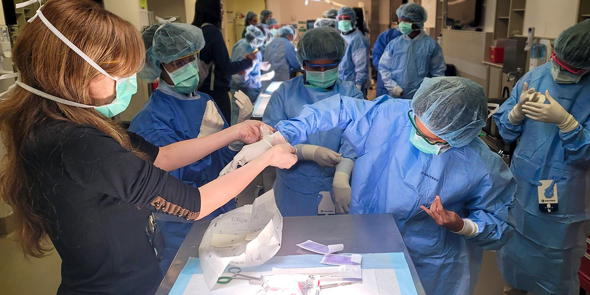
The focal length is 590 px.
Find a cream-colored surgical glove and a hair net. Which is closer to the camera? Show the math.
Cream-colored surgical glove: pixel (318, 154), depth: about 237.9 cm
Hair net: pixel (451, 108), depth: about 176.4 cm
Depths: 176.4 < 237.9
Answer: hair net
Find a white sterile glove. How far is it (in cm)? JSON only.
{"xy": [342, 186], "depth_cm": 229.4}
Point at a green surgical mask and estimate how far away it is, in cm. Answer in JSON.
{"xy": [120, 86], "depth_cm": 153.3}
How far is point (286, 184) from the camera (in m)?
2.537
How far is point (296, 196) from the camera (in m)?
2.526
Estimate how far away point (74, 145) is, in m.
1.379
